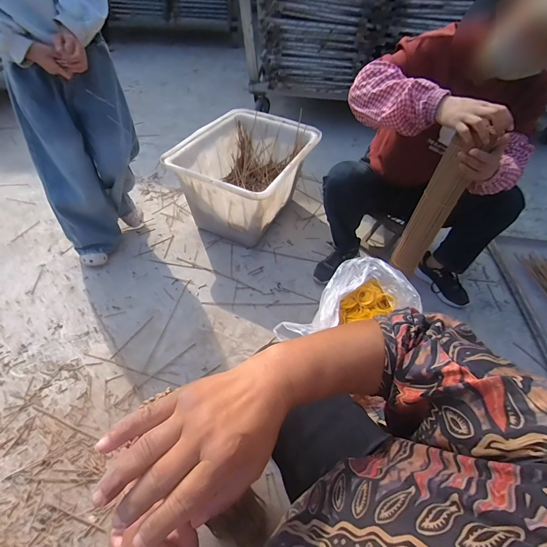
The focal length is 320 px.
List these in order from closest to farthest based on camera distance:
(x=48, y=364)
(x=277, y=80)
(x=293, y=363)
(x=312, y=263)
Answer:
1. (x=293, y=363)
2. (x=48, y=364)
3. (x=312, y=263)
4. (x=277, y=80)

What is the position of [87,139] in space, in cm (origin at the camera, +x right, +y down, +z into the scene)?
(-56.4, -40.5, 95.5)

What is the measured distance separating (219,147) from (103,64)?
1.725 ft

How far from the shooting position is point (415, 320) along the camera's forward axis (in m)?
0.33

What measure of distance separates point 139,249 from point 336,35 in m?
1.46

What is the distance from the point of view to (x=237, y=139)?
4.668ft

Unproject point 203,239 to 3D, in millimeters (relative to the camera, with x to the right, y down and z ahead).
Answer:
(-288, -138, 1296)

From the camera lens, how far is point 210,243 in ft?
4.21

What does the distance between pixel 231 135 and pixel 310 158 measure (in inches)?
18.51

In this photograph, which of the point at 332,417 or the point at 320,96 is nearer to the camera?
the point at 332,417

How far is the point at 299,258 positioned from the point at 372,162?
17.11 inches

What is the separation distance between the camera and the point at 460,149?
0.66 meters

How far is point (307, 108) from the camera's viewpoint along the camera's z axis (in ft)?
6.34

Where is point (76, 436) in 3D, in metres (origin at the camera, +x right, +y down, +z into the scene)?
(-0.502, 0.414, 0.804)

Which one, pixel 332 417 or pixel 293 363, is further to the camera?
pixel 332 417

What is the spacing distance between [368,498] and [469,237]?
102.6 cm

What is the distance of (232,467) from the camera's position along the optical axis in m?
0.21

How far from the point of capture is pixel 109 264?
118.2 cm

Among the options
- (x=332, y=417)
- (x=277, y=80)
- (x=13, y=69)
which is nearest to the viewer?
(x=332, y=417)

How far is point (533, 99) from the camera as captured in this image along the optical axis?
2.725 ft

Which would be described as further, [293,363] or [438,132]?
[438,132]

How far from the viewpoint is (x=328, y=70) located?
173.8cm

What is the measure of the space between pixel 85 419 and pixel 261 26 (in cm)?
192.0
